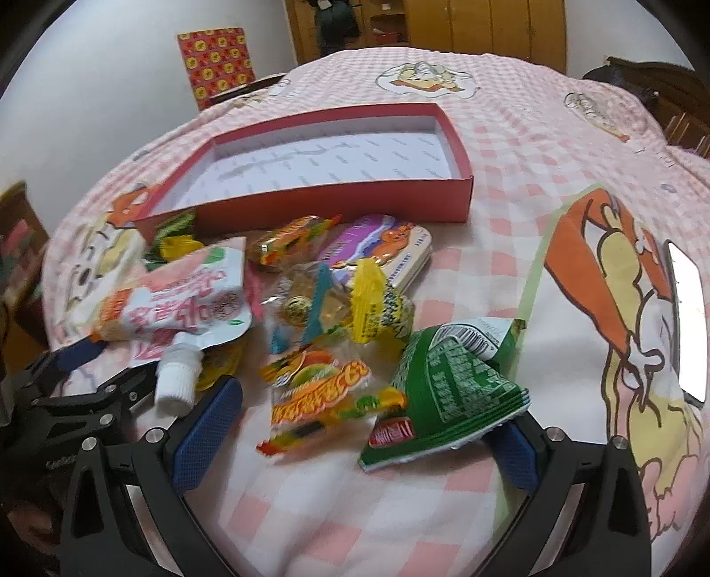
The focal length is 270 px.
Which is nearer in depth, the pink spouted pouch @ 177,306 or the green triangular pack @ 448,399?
green triangular pack
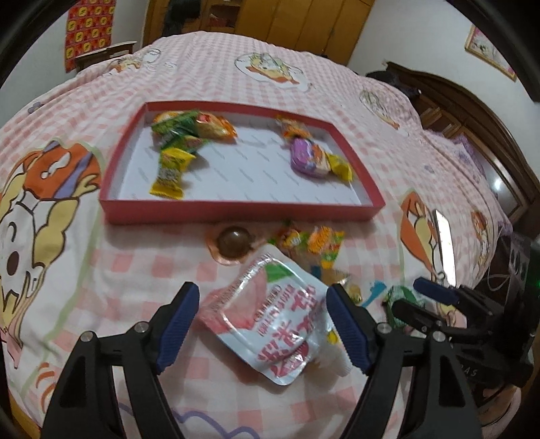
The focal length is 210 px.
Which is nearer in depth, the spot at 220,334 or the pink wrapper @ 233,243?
spot at 220,334
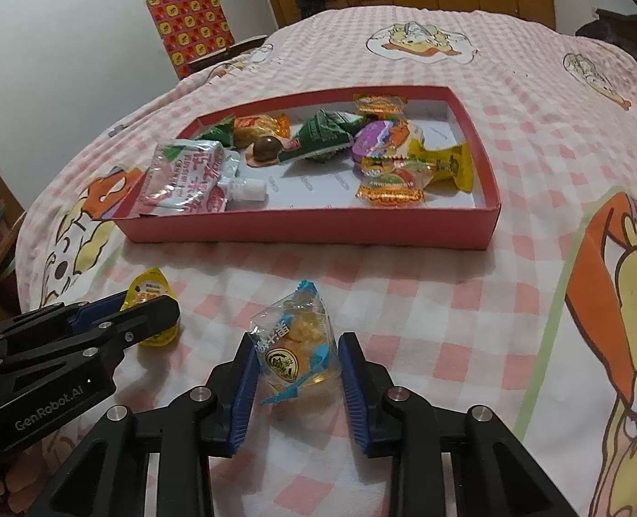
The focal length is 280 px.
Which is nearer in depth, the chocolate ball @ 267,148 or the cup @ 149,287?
cup
